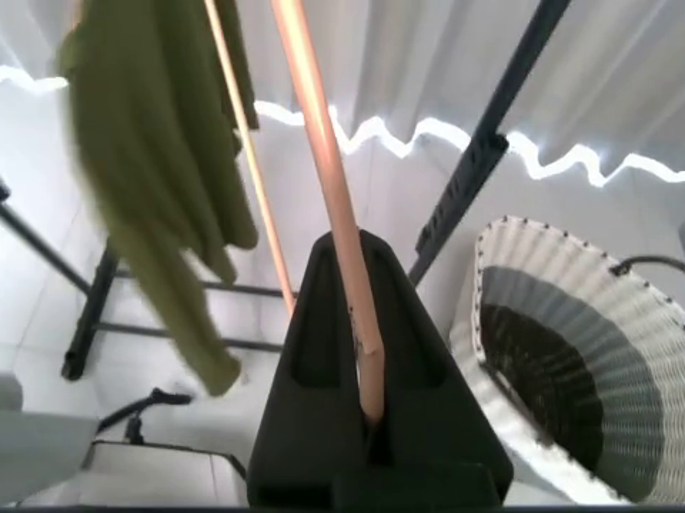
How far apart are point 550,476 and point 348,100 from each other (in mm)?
1046

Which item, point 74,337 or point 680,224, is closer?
point 74,337

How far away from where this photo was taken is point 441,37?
3.612 feet

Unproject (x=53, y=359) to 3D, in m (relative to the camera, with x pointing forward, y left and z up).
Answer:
(1.056, 0.699, -0.251)

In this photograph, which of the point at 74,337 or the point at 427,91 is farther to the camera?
the point at 427,91

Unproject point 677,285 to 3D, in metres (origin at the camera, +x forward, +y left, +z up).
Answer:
(1.354, -0.947, -0.083)

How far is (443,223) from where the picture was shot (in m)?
0.662

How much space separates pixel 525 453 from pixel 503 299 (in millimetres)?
375

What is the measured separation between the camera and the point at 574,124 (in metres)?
1.347

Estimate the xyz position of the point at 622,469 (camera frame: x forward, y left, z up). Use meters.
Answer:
(0.870, -0.515, -0.393)

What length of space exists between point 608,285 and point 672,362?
158 millimetres

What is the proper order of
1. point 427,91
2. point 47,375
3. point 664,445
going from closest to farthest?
point 664,445, point 47,375, point 427,91

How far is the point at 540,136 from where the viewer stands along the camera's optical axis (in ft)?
4.684

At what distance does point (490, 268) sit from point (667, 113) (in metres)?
0.797

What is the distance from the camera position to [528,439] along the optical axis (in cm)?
70.2

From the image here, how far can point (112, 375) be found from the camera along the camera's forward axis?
41.55 inches

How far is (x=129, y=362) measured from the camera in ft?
3.517

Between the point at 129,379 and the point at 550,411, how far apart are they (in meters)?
0.972

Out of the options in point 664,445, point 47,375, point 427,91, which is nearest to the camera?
point 664,445

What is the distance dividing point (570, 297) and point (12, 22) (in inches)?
62.03

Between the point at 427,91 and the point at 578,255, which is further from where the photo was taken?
the point at 427,91

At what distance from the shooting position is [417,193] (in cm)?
138.4

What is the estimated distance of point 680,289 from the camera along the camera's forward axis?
1.347 metres
